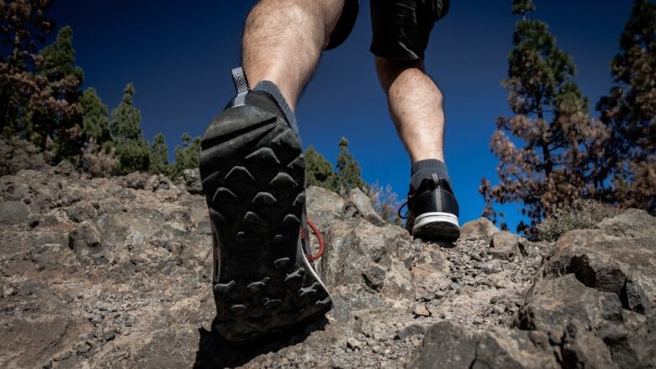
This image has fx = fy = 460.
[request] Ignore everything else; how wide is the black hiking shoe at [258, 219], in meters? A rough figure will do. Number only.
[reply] 0.09
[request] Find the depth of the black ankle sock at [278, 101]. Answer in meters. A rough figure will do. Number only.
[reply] 0.48
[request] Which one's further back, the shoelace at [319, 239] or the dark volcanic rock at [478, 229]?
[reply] dark volcanic rock
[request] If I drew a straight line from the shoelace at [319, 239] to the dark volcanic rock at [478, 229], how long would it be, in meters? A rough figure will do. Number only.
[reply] 0.53
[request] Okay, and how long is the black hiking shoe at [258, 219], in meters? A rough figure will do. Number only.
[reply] 0.26
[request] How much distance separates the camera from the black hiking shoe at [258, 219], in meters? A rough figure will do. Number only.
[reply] 0.44
